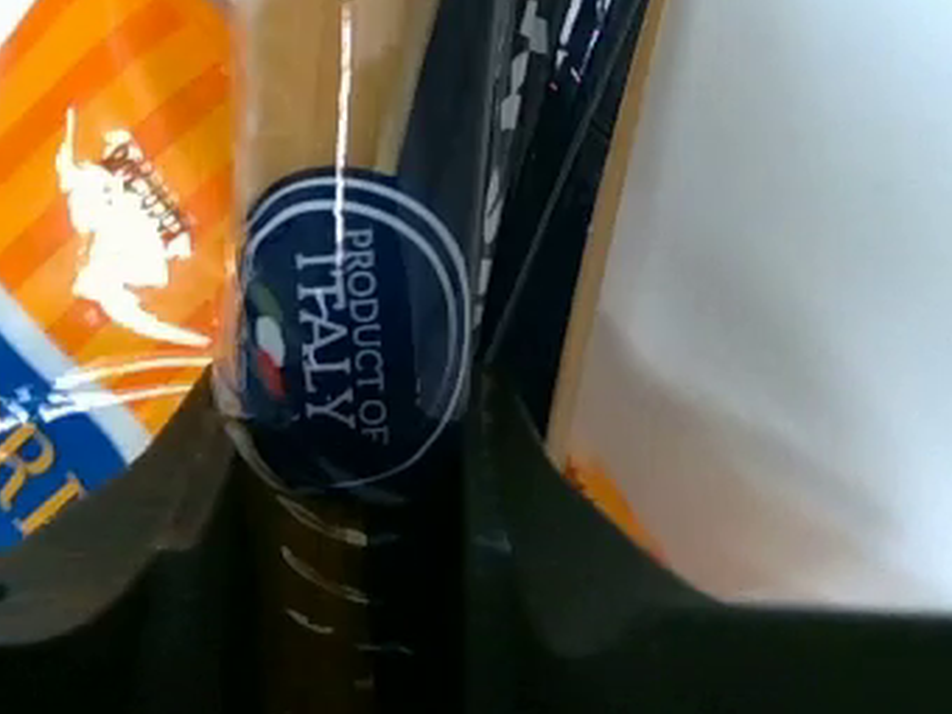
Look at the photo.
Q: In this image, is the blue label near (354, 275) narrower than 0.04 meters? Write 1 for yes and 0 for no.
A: 1
